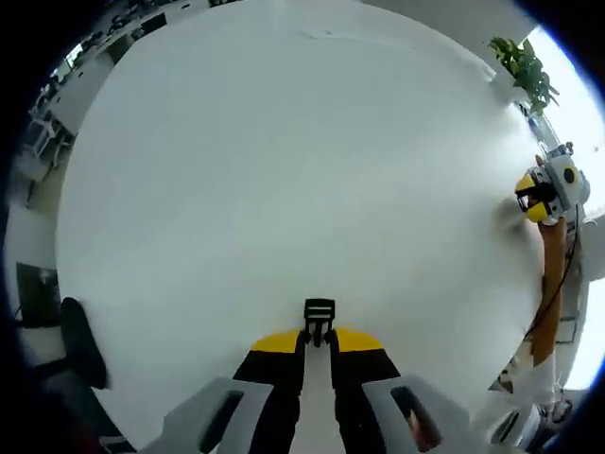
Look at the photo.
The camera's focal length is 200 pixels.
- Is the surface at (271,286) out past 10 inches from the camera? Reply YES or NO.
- NO.
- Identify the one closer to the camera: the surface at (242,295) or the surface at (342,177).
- The surface at (242,295).
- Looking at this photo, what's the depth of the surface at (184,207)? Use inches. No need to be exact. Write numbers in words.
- Five inches.
